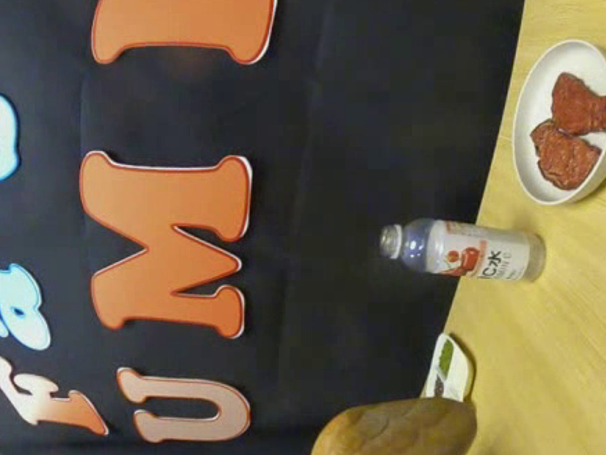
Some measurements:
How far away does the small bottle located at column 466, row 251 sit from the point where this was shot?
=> Looks like 453 mm.
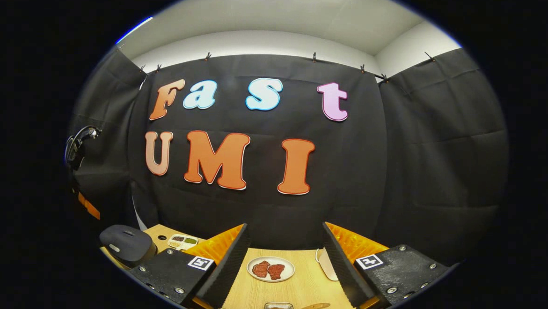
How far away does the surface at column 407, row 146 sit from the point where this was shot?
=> Looks like 606 mm.
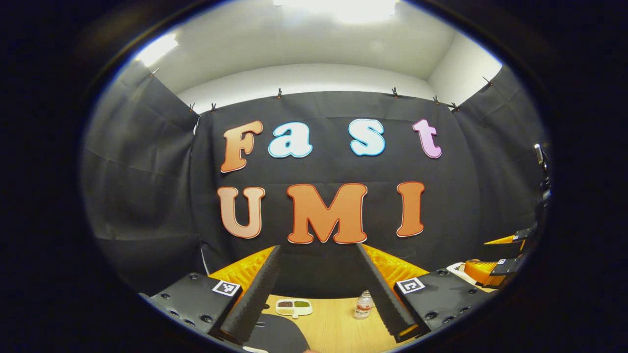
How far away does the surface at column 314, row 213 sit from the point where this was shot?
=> Looks like 685 mm.
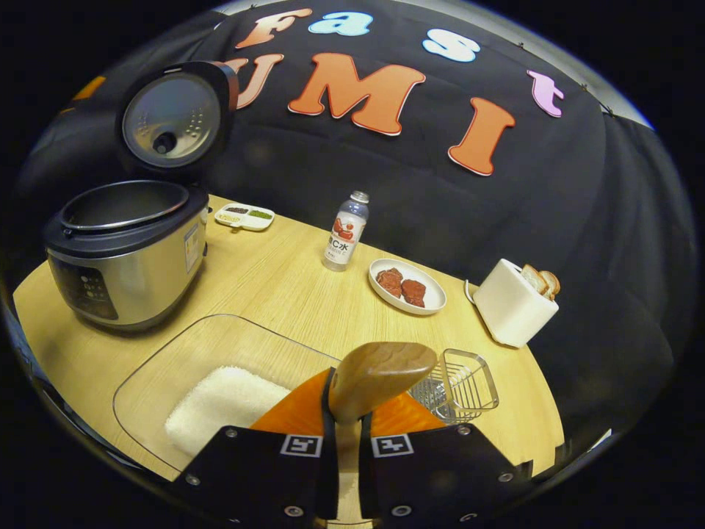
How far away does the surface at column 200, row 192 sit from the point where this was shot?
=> Looks like 287 mm.
